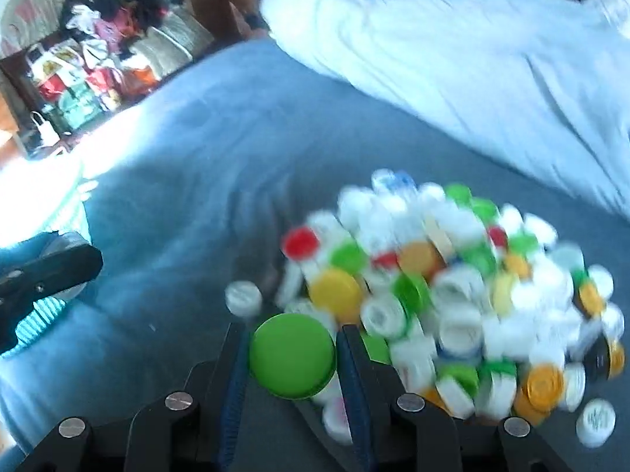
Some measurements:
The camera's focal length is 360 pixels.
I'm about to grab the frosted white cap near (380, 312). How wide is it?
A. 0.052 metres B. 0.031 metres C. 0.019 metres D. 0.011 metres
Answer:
B
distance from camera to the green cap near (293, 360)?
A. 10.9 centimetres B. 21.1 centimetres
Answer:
A
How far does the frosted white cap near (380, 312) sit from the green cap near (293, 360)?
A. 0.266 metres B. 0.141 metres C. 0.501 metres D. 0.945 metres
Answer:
B
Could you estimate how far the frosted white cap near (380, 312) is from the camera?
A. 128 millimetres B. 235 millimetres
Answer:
B
